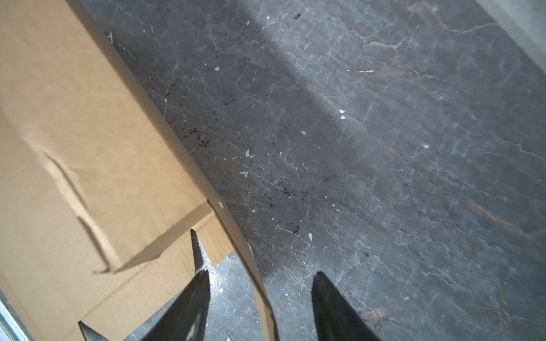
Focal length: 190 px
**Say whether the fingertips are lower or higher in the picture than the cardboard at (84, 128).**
The fingertips are lower in the picture.

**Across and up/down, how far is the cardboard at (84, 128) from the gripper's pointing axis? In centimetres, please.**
It's 7.8 centimetres left and 6.6 centimetres up.

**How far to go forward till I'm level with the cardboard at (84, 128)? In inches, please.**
0.7 inches from the fingertips.

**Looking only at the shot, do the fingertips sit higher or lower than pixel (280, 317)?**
In the shot, the fingertips appear higher than pixel (280, 317).

